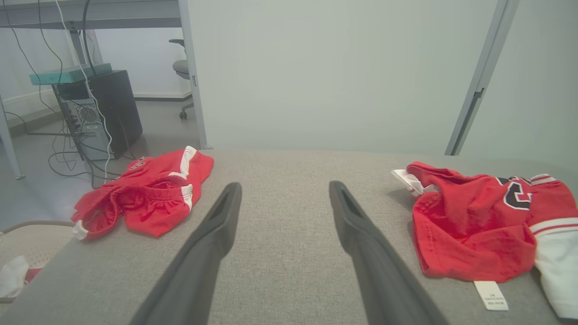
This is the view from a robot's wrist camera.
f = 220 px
Identify the one closer to the camera: the dark computer tower seen at [109, 113] or the spot at [351, 109]. Use a full sentence.
From the camera's viewpoint, the closer of the dark computer tower seen at [109, 113] and the spot at [351, 109] is the spot at [351, 109].
In terms of distance from the camera, does the spot at [251, 114] exceed the spot at [438, 162]? Reply YES or NO.
YES
From the camera's point of view, which is nearer: the spot at [105, 138] or the spot at [174, 221]? Use a full sentence.
Out of the spot at [105, 138] and the spot at [174, 221], closest to the camera is the spot at [174, 221].
Give me the depth of the spot at [322, 111]. Tell me briefly.
The spot at [322, 111] is at a depth of 83.6 cm.
What's the distance from my viewpoint to the spot at [118, 234]? Use a full sentence.
In this image, the depth of the spot at [118, 234] is roughly 30.8 cm.
how far is the dark computer tower seen at [109, 113] from the spot at [105, 138] in real life
Use a full sentence.
The vector from the spot at [105, 138] to the dark computer tower seen at [109, 113] has a length of 16.1 cm.
Give the 3D distance separating the spot at [351, 109] and the spot at [438, 162]. Reply in plain English.
Straight-line distance, the spot at [351, 109] to the spot at [438, 162]: 39.9 cm.
